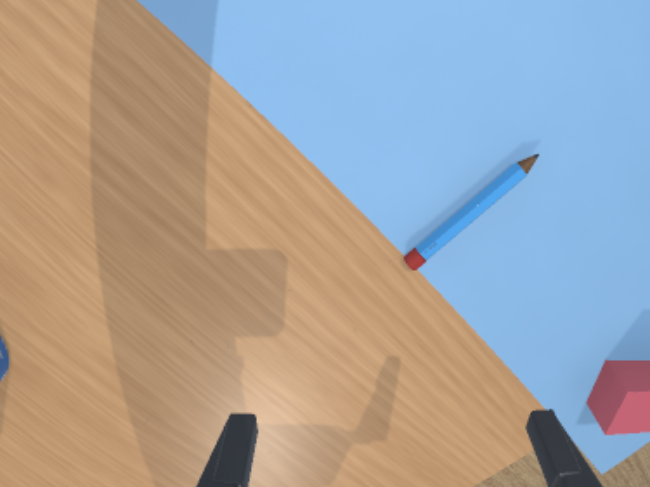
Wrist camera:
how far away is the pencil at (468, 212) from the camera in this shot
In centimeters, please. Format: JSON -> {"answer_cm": 25.6}
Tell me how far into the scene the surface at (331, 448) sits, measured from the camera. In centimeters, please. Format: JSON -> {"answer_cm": 33.9}
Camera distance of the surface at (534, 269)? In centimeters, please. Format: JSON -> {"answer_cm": 28.0}
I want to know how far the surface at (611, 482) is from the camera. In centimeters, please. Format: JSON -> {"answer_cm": 136.7}
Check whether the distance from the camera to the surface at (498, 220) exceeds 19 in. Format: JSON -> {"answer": false}
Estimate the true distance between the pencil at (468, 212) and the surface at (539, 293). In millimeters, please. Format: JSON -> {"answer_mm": 82}
